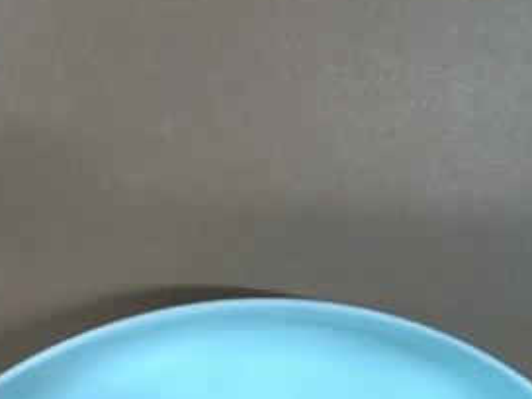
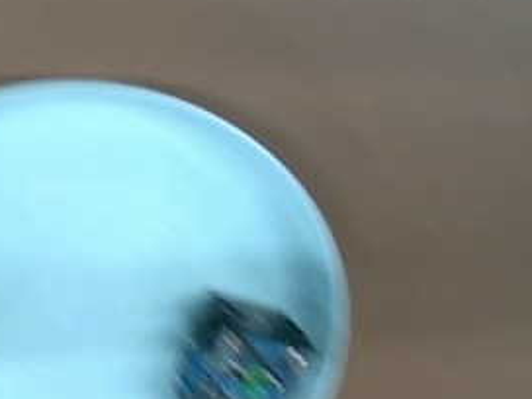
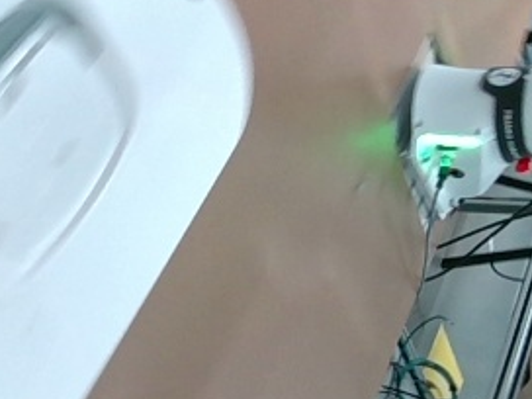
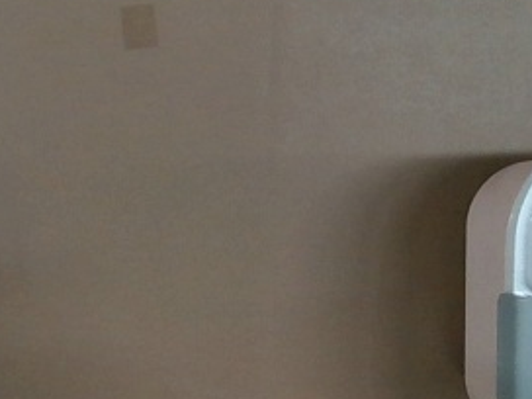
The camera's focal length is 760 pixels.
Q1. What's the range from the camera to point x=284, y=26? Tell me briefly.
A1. Looking through the camera, point x=284, y=26 is about 0.538 meters away.

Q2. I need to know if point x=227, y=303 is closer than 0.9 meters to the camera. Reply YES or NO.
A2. YES

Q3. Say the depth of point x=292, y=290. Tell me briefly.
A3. Seen from the camera, point x=292, y=290 lies at a depth of 0.553 meters.

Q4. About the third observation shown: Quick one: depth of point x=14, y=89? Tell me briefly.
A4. The camera is separated from point x=14, y=89 by 0.326 meters.

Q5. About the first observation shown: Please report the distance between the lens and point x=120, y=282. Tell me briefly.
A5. The camera is separated from point x=120, y=282 by 0.159 meters.

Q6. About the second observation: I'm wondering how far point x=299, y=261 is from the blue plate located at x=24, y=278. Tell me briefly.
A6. distance from the blue plate located at x=24, y=278 to point x=299, y=261 is roughly 0.094 meters

